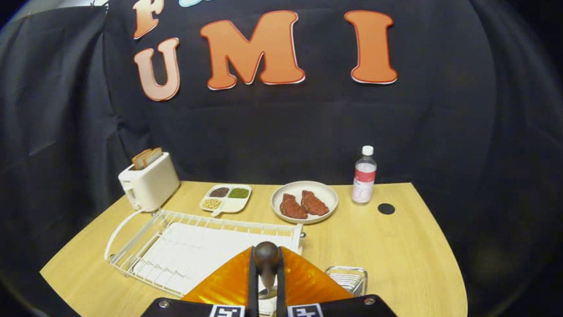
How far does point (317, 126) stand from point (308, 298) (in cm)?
64.1

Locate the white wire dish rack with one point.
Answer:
(149, 241)

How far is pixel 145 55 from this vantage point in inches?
26.88

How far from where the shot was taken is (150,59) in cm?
68.9

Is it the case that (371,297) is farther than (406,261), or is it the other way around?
(406,261)

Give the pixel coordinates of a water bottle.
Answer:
(363,175)

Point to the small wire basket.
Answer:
[349, 277]

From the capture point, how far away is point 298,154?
0.739m

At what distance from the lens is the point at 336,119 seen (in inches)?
25.89

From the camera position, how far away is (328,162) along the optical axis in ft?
2.380

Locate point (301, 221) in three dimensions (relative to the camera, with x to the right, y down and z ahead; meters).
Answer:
(0.053, 0.181, 0.514)

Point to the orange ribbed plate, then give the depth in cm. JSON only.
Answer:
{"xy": [226, 288], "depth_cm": 8.4}

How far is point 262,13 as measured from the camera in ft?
1.761

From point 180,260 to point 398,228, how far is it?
0.539 meters

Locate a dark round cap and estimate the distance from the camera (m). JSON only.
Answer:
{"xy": [386, 208], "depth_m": 0.540}

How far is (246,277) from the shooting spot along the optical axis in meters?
0.097

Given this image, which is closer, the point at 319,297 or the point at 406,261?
the point at 319,297

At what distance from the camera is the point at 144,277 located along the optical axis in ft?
1.082

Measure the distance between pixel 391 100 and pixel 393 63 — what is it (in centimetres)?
13.8

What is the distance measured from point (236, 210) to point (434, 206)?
0.771 meters

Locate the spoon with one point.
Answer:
(267, 258)

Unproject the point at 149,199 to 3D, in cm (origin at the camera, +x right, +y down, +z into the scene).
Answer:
(-41.4, 14.9, 56.4)

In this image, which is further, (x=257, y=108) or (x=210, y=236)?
(x=257, y=108)
